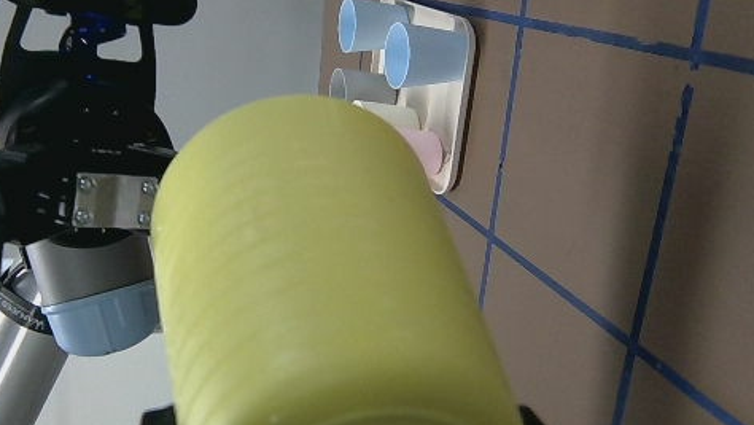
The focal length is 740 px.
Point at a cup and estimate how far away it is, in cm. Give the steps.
Pixel: (365, 21)
Edges: (373, 2), (373, 50)
Apparent size = 50 - 2 = 48 px
Physical size ≈ 6.5 cm
Distance = focal length * physical size / apparent size = 740 * 6.5 / 48 = 100.2 cm
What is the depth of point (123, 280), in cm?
37.4
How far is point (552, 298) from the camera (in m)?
0.722
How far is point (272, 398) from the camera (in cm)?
11.4
